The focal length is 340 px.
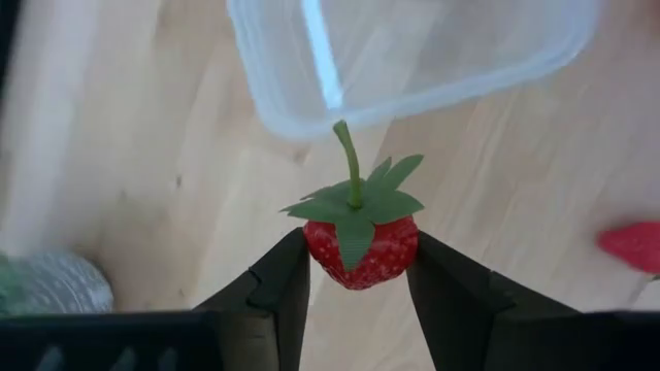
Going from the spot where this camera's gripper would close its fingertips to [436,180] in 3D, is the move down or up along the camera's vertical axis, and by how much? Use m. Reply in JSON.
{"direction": "up", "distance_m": 0.024}

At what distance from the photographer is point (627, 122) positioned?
206 mm

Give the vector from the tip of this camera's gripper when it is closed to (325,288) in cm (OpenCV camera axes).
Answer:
(-1.6, 5.6, 14.1)

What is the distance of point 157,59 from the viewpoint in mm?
250

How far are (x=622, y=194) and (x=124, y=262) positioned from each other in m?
0.370

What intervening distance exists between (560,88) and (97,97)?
0.335 m

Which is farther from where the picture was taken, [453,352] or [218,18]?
[218,18]

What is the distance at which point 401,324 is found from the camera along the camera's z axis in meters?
0.245

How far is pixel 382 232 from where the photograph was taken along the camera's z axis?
9.3 centimetres

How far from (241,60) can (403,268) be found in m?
0.204

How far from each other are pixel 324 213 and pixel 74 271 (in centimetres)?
25.3

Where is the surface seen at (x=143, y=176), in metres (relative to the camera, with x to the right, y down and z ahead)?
(-0.150, -0.010, 0.264)

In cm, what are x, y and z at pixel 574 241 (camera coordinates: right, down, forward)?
(16.1, 3.5, 21.9)

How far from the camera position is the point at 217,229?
0.259m

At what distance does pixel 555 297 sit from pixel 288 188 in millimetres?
200

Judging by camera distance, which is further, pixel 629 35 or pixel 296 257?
pixel 629 35

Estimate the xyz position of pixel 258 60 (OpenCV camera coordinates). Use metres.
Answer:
(-0.053, -0.092, 0.238)

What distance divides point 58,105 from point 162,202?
11.7cm

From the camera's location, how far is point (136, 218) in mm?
269

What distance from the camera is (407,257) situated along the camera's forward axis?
94 millimetres

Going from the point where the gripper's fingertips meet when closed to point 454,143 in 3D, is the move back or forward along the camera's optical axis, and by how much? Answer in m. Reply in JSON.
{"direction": "forward", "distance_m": 0.114}

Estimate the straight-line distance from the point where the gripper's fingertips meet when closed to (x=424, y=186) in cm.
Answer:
13.4

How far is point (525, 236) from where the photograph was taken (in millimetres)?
224

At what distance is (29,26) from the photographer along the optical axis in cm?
26.2

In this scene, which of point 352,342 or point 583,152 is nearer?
point 583,152
